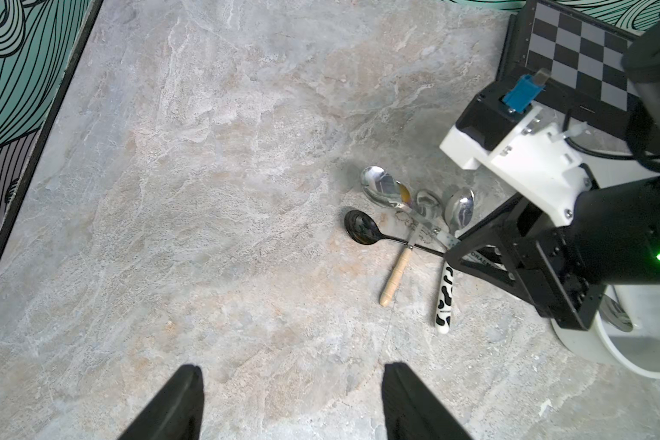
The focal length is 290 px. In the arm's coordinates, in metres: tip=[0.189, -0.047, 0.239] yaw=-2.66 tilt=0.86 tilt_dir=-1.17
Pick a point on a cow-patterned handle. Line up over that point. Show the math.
Cow-patterned handle: at (446, 282)
Spot straight below the gripper: (274, 350)
Gap right in the image ~ 0.203 m
Gap up in the image ~ 0.067 m
Image right, in the arm's axes = (cos(yaw), sin(yaw)) = (cos(-2.66), sin(-2.66)) = (-0.886, -0.463)
Image up, in the arm's axes = (-sin(yaw), cos(yaw)) = (0.463, -0.886)
Move = gap right * image right + gap up * image up = 0.203 * (-0.886, -0.463) + 0.067 * (0.463, -0.886) = (-0.149, -0.153) m
New position = tip + move = (0.189, -0.047) + (-0.149, -0.153) = (0.040, -0.200) m
Distance to move = sqrt((-0.149)**2 + (-0.153)**2) = 0.214 m
Lined up already (within 0.02 m)? 0.214 >= 0.02, so no
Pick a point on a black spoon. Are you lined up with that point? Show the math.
Black spoon: at (360, 225)
Spot straight below the gripper: (274, 350)
Gap right in the image ~ 0.104 m
Gap up in the image ~ 0.132 m
Image right, in the arm's axes = (cos(yaw), sin(yaw)) = (cos(-2.66), sin(-2.66)) = (-0.886, -0.463)
Image up, in the arm's axes = (-sin(yaw), cos(yaw)) = (0.463, -0.886)
Move = gap right * image right + gap up * image up = 0.104 * (-0.886, -0.463) + 0.132 * (0.463, -0.886) = (-0.031, -0.165) m
New position = tip + move = (0.189, -0.047) + (-0.031, -0.165) = (0.158, -0.212) m
Distance to move = sqrt((-0.031)**2 + (-0.165)**2) = 0.168 m
Lined up (within 0.02 m)? 0.168 >= 0.02, so no
